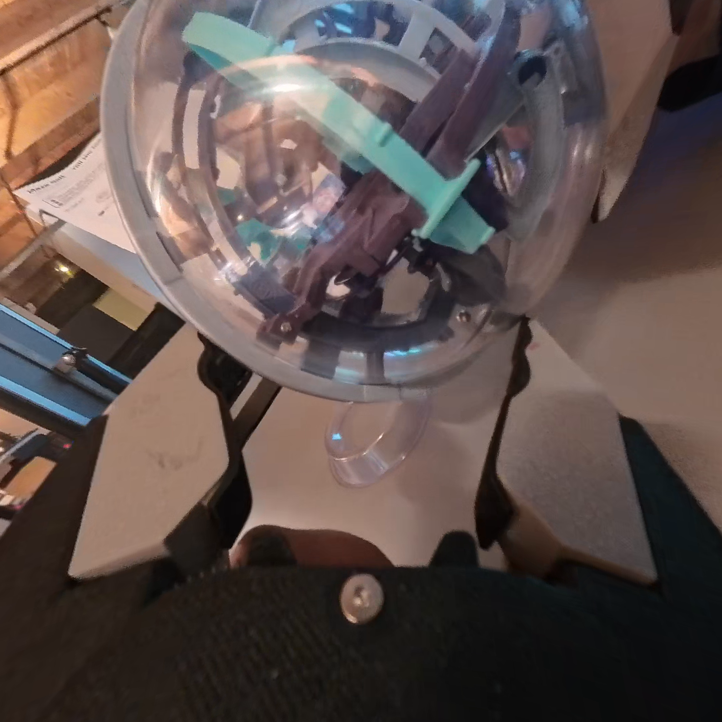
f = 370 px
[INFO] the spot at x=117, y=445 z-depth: 7.8 centimetres
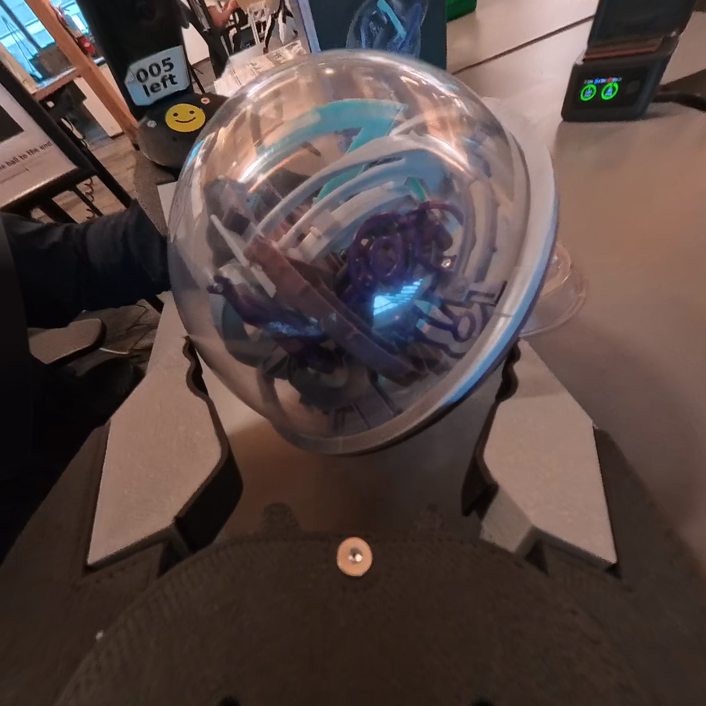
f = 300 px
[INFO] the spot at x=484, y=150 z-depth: 9.2 centimetres
